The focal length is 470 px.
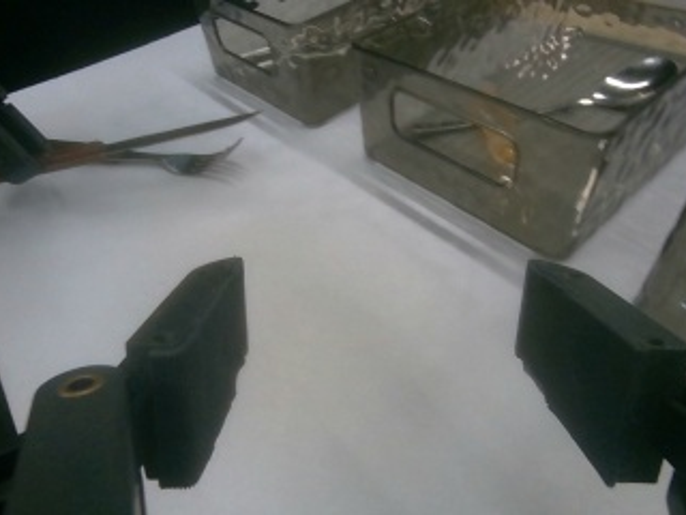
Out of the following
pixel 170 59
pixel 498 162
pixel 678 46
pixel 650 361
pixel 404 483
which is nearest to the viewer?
pixel 650 361

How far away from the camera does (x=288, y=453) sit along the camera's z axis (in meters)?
0.187

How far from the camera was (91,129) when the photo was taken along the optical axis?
38.2cm

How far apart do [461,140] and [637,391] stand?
26.4cm

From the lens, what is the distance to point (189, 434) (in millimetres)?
69

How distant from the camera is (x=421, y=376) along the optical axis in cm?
20.5

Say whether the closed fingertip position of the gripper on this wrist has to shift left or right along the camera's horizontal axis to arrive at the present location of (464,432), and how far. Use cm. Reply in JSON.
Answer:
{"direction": "right", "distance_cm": 4.0}

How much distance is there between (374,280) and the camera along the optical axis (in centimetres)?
24.5

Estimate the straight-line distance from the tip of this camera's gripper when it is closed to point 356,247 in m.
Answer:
0.151

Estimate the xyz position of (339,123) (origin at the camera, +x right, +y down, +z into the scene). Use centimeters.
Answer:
(-0.2, -10.1, 35.2)

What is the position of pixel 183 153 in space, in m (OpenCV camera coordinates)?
(-0.117, -0.076, 0.340)

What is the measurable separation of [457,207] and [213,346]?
217 mm

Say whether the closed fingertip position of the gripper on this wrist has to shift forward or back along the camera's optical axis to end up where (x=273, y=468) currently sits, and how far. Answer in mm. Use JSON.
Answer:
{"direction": "forward", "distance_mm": 71}

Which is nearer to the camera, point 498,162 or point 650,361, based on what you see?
point 650,361

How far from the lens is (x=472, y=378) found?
0.202 metres

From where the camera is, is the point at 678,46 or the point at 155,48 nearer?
the point at 678,46

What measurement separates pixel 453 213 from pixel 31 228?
27.1 centimetres

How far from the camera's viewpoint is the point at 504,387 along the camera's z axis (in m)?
0.198

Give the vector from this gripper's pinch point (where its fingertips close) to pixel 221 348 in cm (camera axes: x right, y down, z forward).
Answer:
(-3.0, 0.7, -3.0)

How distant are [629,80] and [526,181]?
164 mm

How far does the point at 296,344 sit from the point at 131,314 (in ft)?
0.306

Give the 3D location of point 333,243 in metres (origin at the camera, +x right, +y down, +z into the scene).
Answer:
(-0.006, -0.008, 0.266)

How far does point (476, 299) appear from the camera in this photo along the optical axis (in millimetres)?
230

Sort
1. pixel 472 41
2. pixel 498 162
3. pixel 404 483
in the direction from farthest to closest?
pixel 472 41 > pixel 498 162 > pixel 404 483

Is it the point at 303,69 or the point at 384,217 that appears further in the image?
the point at 303,69

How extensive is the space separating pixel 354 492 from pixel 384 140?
0.200m

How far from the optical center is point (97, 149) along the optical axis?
1.007ft
